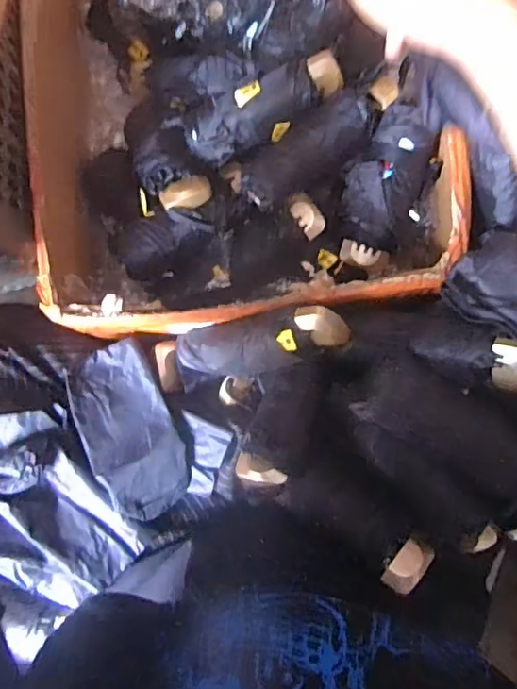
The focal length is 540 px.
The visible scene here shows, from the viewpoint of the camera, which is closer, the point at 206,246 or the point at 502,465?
the point at 502,465

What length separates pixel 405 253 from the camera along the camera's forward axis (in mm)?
631

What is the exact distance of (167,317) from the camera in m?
0.483

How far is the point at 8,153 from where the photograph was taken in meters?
0.478

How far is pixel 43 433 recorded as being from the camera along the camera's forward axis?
0.496 meters

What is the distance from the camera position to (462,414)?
17.86 inches

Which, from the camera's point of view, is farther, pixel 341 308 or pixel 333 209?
pixel 333 209

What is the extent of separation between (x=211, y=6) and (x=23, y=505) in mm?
535

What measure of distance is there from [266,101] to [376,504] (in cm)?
39.6

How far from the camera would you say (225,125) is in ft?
1.782

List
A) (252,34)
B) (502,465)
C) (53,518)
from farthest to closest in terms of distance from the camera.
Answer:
(252,34), (53,518), (502,465)

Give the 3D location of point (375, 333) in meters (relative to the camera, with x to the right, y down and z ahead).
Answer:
(0.100, -0.009, 0.462)

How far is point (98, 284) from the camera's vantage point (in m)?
0.577

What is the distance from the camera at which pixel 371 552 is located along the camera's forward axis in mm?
465

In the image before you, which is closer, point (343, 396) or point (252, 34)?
point (343, 396)

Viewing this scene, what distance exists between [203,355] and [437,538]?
26.1 cm

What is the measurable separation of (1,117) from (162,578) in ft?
1.413

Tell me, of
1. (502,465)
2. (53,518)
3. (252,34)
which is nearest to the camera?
(502,465)

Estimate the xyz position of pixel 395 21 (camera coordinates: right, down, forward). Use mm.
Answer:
(87, -205, 341)

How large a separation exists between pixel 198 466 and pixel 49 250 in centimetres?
24.9

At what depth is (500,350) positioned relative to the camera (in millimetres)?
408

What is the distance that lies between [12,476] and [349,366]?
314mm

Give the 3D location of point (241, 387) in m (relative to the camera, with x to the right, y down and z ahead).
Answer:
(-0.017, 0.043, 0.533)
